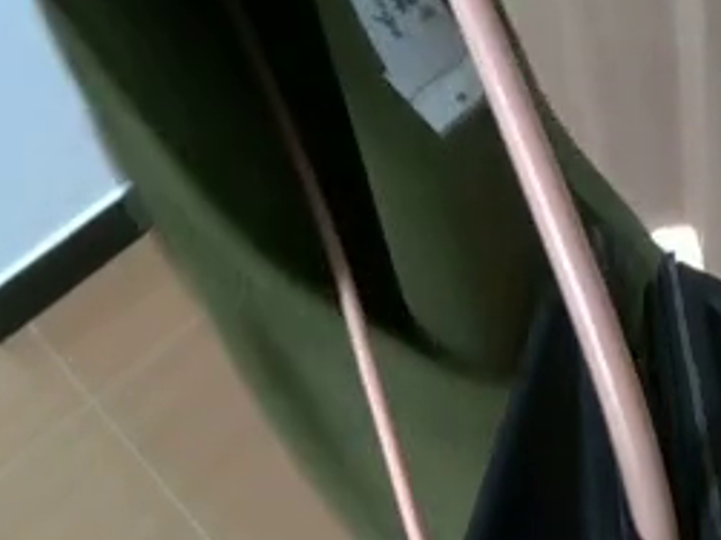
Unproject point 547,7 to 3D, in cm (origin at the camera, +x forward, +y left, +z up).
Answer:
(104.4, -21.0, 29.4)

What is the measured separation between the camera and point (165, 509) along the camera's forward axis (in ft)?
4.833

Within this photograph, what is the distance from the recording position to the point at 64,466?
5.266 feet

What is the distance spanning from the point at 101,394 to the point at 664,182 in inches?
39.46

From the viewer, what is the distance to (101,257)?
6.137ft

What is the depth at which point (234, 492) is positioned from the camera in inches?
56.36

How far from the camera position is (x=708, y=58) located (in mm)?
920

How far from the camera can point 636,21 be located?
0.956 metres

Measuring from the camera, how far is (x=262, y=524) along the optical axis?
1379mm

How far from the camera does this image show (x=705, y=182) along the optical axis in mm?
1077

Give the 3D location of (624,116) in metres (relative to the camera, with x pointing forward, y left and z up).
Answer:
(1.096, -0.316, 0.185)

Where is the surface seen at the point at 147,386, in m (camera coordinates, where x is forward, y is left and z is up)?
(1.618, 0.333, -0.192)

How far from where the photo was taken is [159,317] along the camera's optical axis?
169.1cm
